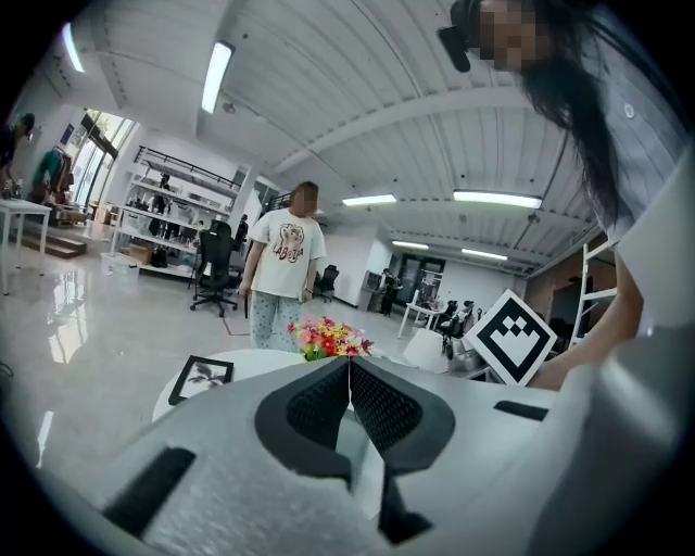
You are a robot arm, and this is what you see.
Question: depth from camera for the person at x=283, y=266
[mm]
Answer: 1038 mm.

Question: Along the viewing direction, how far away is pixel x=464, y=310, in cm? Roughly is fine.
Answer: 297 cm.

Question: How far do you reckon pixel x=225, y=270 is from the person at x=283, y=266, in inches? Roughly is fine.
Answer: 49 in.

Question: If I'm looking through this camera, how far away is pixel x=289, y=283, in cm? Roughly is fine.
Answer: 107 cm.

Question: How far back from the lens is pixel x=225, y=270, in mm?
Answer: 1697 mm.

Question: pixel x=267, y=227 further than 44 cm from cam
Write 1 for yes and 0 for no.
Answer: 1

